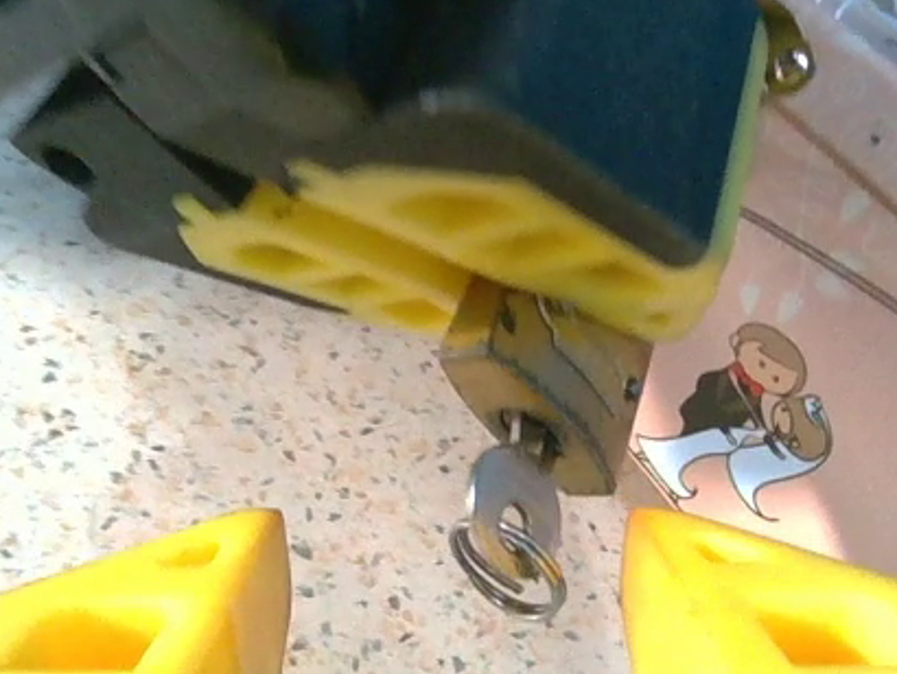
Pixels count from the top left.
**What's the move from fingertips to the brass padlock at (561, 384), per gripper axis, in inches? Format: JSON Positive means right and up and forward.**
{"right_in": 0.5, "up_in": 0.5, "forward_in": 0.5}

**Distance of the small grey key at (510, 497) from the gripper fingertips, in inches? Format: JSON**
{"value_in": 0.3}

